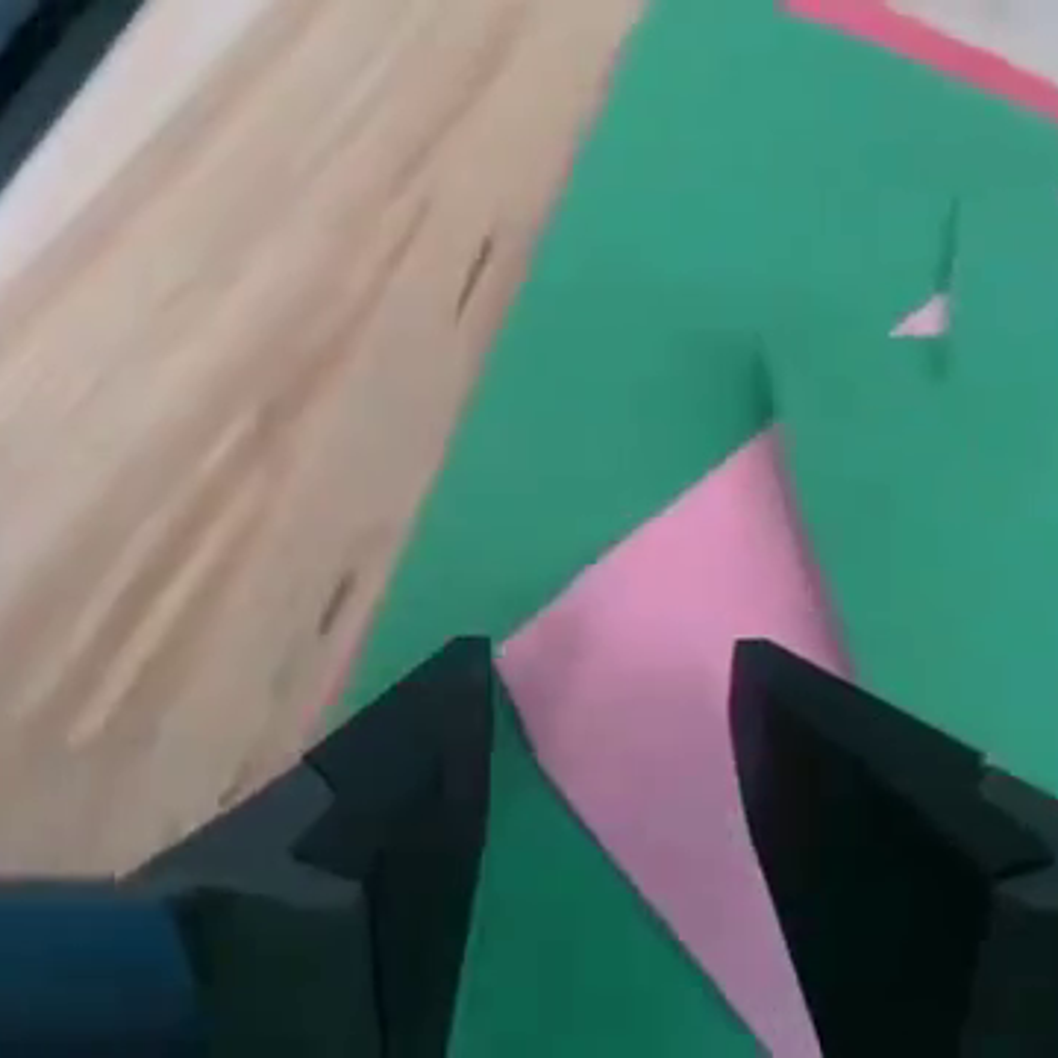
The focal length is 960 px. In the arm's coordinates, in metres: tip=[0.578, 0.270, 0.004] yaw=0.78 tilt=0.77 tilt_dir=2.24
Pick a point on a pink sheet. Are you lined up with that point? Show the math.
Pink sheet: at (671, 733)
Spot straight below the gripper: (614, 709)
Gap right in the picture ≈ 0.007 m
Gap up in the picture ≈ -0.003 m
Picture right, in the arm's axes = (cos(yaw), sin(yaw)) = (cos(0.78), sin(0.78)) = (0.711, 0.703)
Picture up, in the arm's axes = (-sin(yaw), cos(yaw)) = (-0.703, 0.711)
Move = gap right · picture right + gap up · picture up = 0.007 · (0.711, 0.703) + (-0.003) · (-0.703, 0.711) = (0.007, 0.003) m
Target = tip + move = (0.578, 0.270) + (0.007, 0.003) = (0.585, 0.273) m
Distance to move = √(0.007² + 0.003²) = 0.008 m
Lined up (within 0.02 m)? 0.008 < 0.02, so yes
